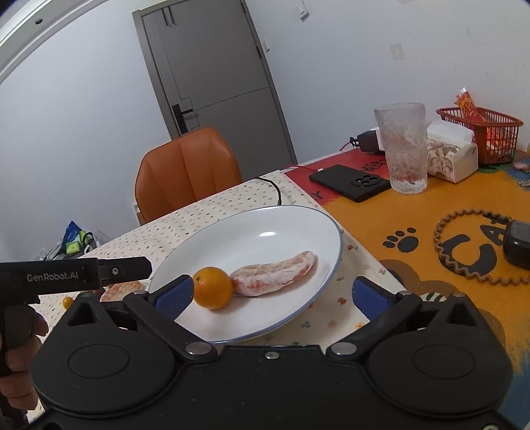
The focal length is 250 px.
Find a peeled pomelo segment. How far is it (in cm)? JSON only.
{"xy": [274, 276], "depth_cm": 22.2}
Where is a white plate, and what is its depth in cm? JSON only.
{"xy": [265, 219], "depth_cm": 32.2}
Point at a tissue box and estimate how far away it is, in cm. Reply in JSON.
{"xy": [451, 155], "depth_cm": 29.1}
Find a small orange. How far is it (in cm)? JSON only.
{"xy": [212, 292], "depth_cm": 22.0}
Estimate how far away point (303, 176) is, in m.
0.528
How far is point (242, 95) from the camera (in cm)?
176.3
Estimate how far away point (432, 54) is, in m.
0.459
